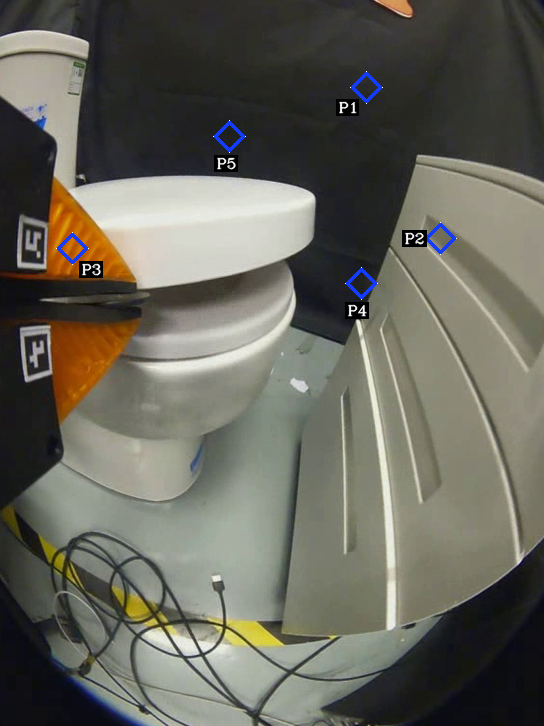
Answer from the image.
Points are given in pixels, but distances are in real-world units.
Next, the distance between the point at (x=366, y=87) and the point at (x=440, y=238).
around 0.683 meters
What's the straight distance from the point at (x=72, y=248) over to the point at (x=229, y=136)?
around 0.890 meters
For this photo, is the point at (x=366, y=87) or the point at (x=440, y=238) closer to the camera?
the point at (x=440, y=238)
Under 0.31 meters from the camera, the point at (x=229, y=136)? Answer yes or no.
no
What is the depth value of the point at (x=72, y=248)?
around 0.082 meters
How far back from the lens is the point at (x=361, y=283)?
around 0.926 meters
